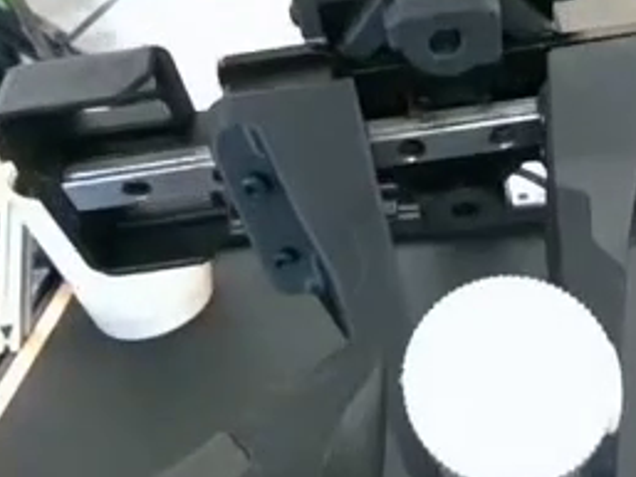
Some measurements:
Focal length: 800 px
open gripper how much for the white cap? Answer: About 0.027m across.
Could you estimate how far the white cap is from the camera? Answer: I'd estimate 0.103m.
